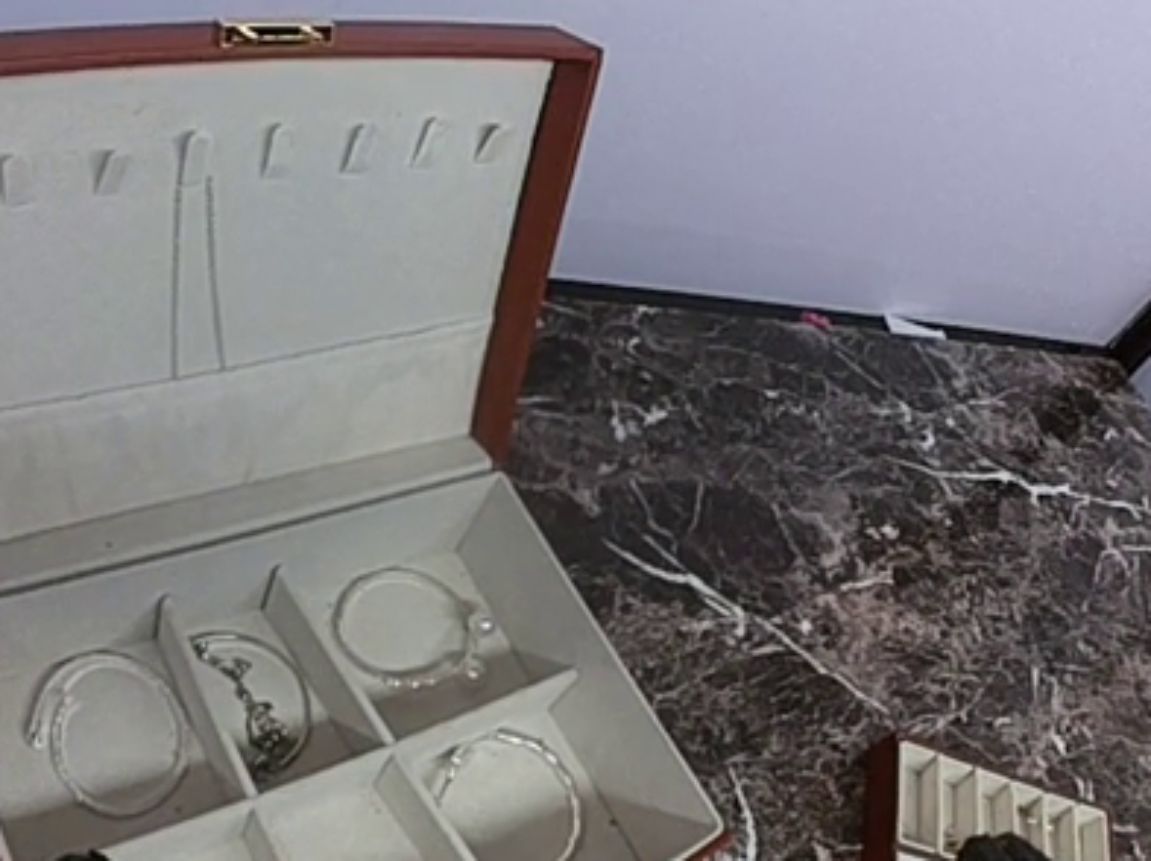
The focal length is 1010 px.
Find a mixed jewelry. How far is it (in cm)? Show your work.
Position in the image: (458, 660)
Edges: (343, 589), (481, 677)
Size in pixels = √((481 − 343)² + (677 − 589)²) = 164 px
Physical size ≈ 6.6 cm
Depth = focal length × physical size ÷ size in pixels = 1010 × 6.6 ÷ 164 = 40.6 cm
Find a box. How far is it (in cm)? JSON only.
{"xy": [197, 285], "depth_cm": 29.4}
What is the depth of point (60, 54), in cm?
22.6
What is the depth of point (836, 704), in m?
0.460
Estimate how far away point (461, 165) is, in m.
0.327
